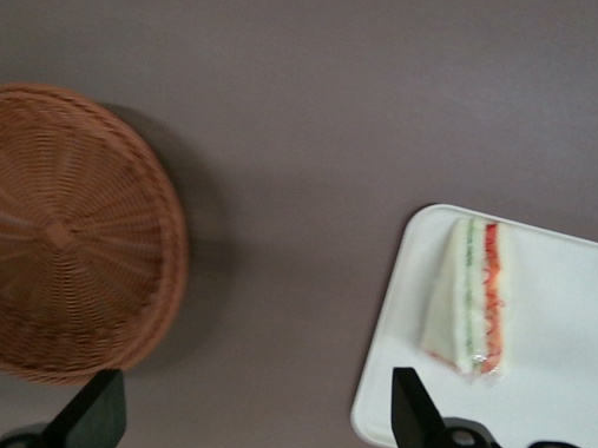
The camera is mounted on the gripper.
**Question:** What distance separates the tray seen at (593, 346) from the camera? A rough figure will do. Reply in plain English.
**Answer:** 438 mm from the camera.

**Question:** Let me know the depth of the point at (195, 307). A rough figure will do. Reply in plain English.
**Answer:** I'd say 489 mm.

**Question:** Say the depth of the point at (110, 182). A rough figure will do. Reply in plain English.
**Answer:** The point at (110, 182) sits about 463 mm away.

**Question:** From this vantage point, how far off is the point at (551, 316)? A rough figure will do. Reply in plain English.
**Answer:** I'd estimate 438 mm.

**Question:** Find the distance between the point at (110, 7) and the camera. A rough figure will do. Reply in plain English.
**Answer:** Estimated at 443 mm.

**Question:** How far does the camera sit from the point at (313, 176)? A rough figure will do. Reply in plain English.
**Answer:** Looks like 447 mm.

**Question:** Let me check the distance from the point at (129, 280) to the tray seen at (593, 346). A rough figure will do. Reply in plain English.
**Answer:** Estimated: 473 mm.

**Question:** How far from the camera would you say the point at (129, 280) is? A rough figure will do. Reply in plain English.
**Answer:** About 483 mm from the camera.

